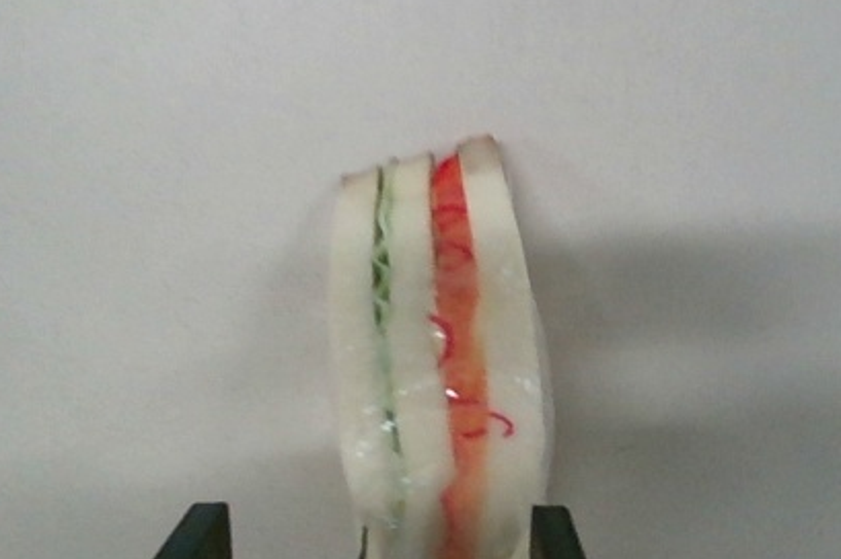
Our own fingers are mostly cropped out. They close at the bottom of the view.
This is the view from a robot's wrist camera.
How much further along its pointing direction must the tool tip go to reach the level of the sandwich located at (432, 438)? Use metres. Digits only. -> 0.018
